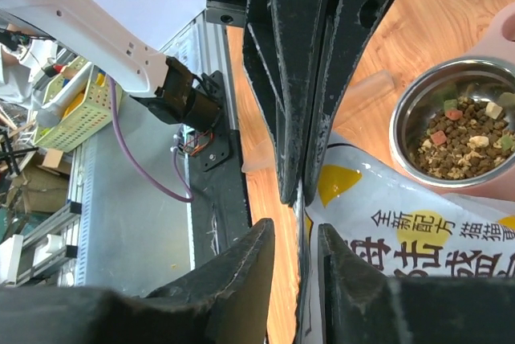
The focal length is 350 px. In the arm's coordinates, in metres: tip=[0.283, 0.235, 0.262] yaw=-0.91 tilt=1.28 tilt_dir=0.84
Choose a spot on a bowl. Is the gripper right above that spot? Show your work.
Bowl: pixel (483, 79)
Spot straight below the gripper: (310, 233)
Error right in the image: about 0.082 m
Error up in the image: about 0.184 m
Image right, in the arm's axes = (cos(yaw), sin(yaw)) = (cos(-0.91), sin(-0.91)) = (0.614, -0.790)
Image up, in the arm's axes = (-sin(yaw), cos(yaw)) = (0.790, 0.614)
Move = error right * image right + error up * image up = 0.082 * (0.614, -0.790) + 0.184 * (0.790, 0.614) = (0.196, 0.048) m
Target = tip + move = (0.283, 0.235) + (0.196, 0.048) = (0.479, 0.283) m
Length of the move = sqrt(0.196^2 + 0.048^2) = 0.202 m
Lined up (within 0.02 m)? 0.202 >= 0.02, so no
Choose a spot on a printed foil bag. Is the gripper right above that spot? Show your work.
Printed foil bag: pixel (419, 232)
Spot straight below the gripper: (310, 233)
Error right in the image: about 0.039 m
Error up in the image: about 0.004 m
Image right, in the arm's axes = (cos(yaw), sin(yaw)) = (cos(-0.91), sin(-0.91)) = (0.614, -0.790)
Image up, in the arm's axes = (-sin(yaw), cos(yaw)) = (0.790, 0.614)
Move = error right * image right + error up * image up = 0.039 * (0.614, -0.790) + 0.004 * (0.790, 0.614) = (0.027, -0.028) m
Target = tip + move = (0.283, 0.235) + (0.027, -0.028) = (0.310, 0.207) m
Length of the move = sqrt(0.027^2 + (-0.028)^2) = 0.039 m
Lined up (within 0.02 m)? 0.039 >= 0.02, so no
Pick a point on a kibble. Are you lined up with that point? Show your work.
Kibble: pixel (466, 144)
Spot straight below the gripper: (310, 233)
Error right in the image: about 0.056 m
Error up in the image: about 0.121 m
Image right, in the arm's axes = (cos(yaw), sin(yaw)) = (cos(-0.91), sin(-0.91)) = (0.614, -0.790)
Image up, in the arm's axes = (-sin(yaw), cos(yaw)) = (0.790, 0.614)
Move = error right * image right + error up * image up = 0.056 * (0.614, -0.790) + 0.121 * (0.790, 0.614) = (0.130, 0.030) m
Target = tip + move = (0.283, 0.235) + (0.130, 0.030) = (0.413, 0.265) m
Length of the move = sqrt(0.130^2 + 0.030^2) = 0.133 m
Lined up (within 0.02 m)? 0.133 >= 0.02, so no
